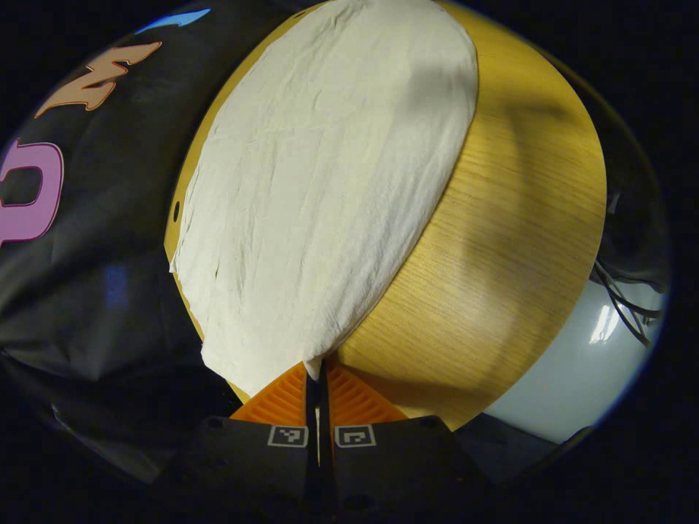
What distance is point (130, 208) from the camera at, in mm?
Around 391 mm.
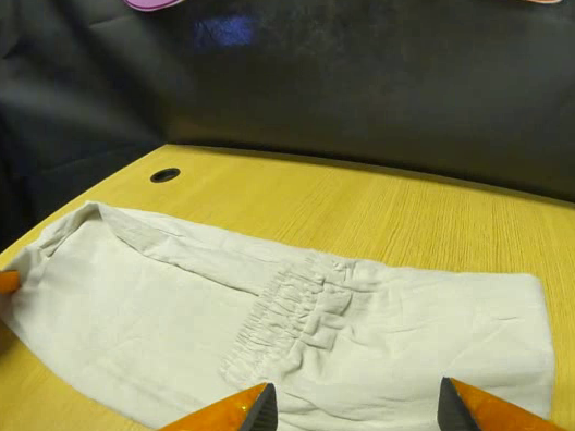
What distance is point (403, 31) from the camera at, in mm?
Around 402 mm.
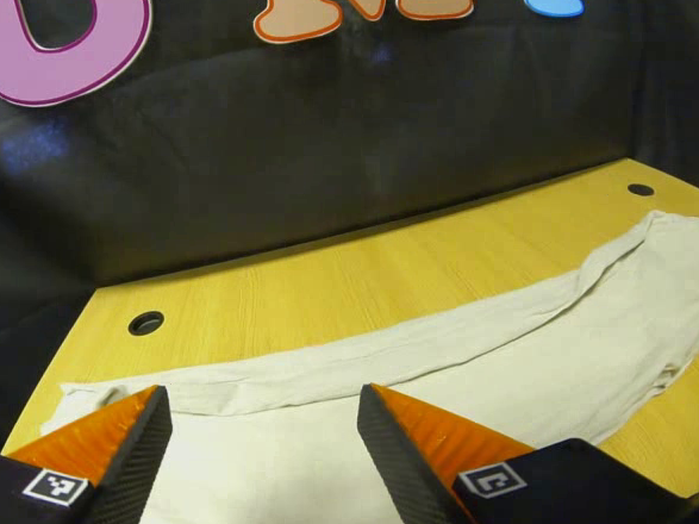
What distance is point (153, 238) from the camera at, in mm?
Around 494 mm.
